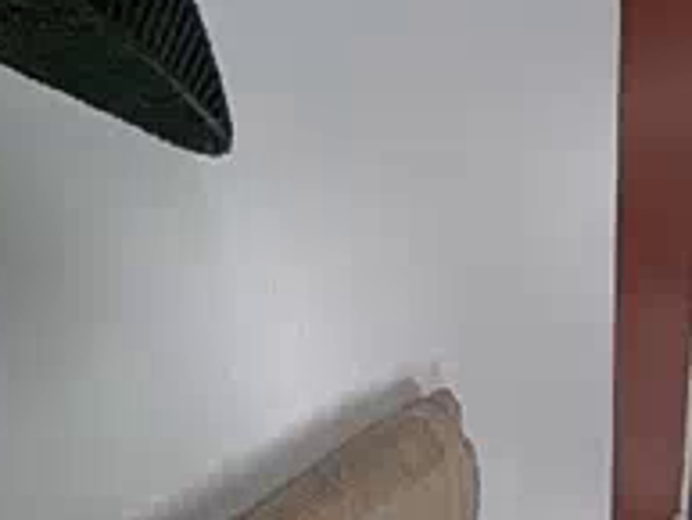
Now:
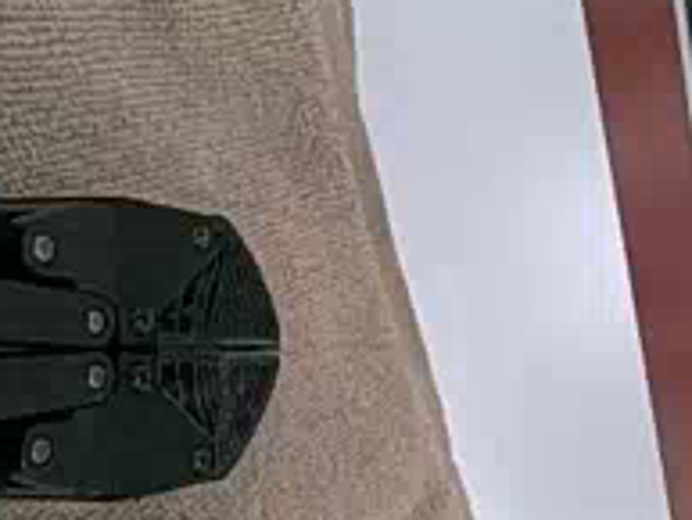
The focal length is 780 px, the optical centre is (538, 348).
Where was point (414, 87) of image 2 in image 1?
[466, 117]
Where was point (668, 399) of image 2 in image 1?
[633, 359]
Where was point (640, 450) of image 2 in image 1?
[596, 430]
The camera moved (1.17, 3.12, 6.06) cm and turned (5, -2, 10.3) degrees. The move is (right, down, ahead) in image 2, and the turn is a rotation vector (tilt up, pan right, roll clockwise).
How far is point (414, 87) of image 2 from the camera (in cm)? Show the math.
In image 1: (466, 117)
Lens distortion: small
Corrected for the turn = (466, 117) rotated by (-5, 2, -10.3) degrees = (461, 203)
Parallax in y = 203 − 87 = 116 px
Pixels from centre = 203 − 348 = -145 px
Depth = (focal length × move down − pixels from centre × move ahead) ÷ parallax = (780 × 3.12 − (-145) × 6.06) ÷ 116 = (2433.6 − (-878.7)) ÷ 116 = 3312.3 ÷ 116 = 28.6 cm
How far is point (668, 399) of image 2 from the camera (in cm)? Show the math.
In image 1: (633, 359)
Lens distortion: small
Corrected for the turn = (633, 359) rotated by (-5, 2, -10.3) degrees = (668, 407)
Parallax in y = 407 − 399 = 8 px, too small to triangulate
Depth by eye ≈ 271.1 cm
